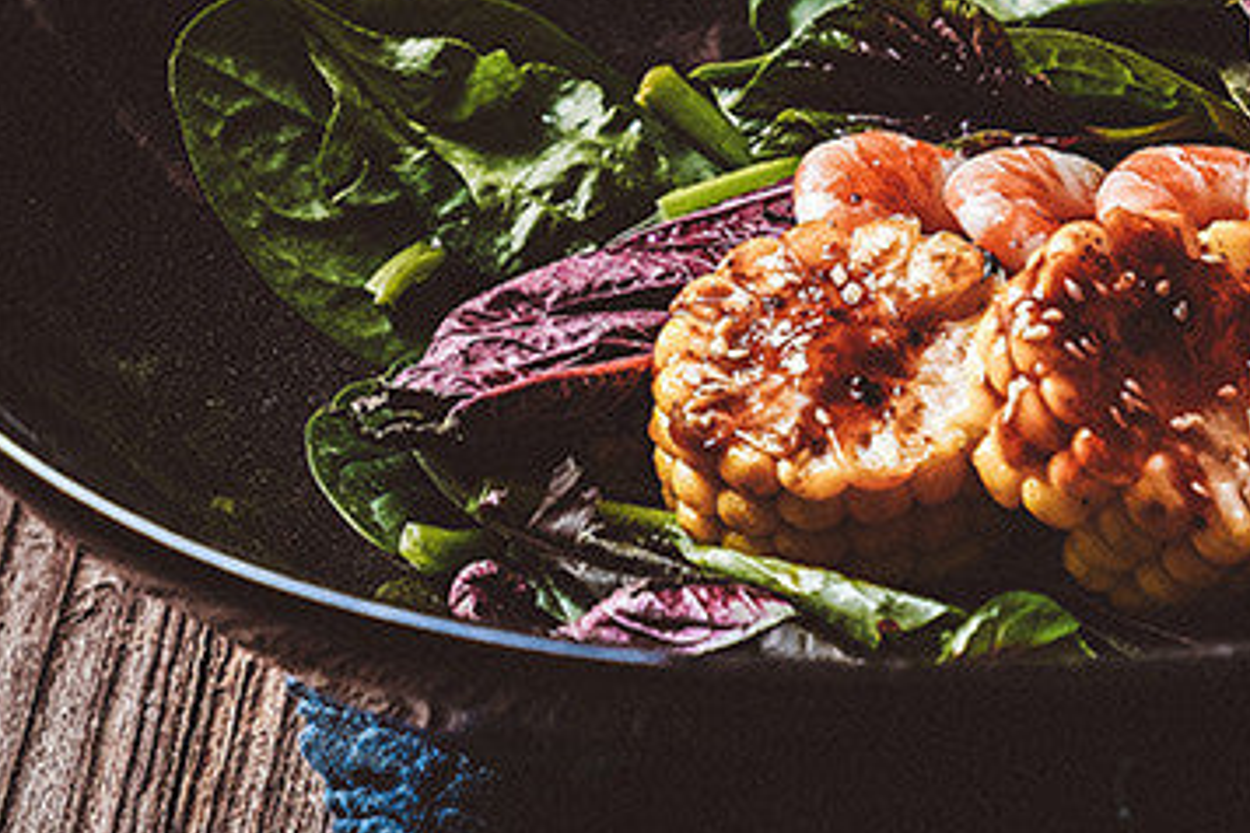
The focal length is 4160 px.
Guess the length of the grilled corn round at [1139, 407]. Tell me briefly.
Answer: Somewhere around 2.1 inches.
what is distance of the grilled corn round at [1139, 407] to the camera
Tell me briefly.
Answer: Depth: 21.4 inches.
